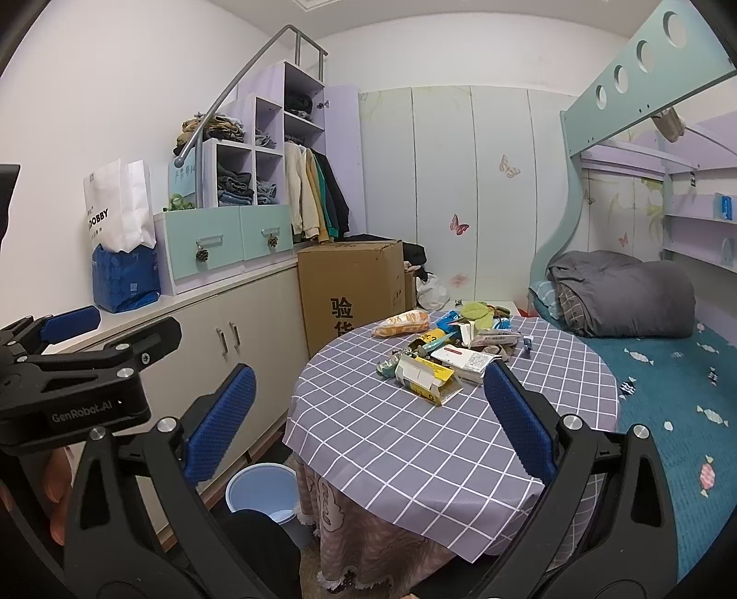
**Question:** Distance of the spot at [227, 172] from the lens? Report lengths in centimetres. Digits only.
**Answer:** 103.6

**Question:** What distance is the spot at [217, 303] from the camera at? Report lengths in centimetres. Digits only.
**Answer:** 89.5

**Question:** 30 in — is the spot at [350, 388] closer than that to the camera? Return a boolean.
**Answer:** True

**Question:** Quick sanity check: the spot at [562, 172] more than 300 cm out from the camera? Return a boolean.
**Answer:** False

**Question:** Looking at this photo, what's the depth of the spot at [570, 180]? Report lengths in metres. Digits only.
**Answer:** 1.383

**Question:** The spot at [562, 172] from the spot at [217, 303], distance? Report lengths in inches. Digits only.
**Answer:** 78.6

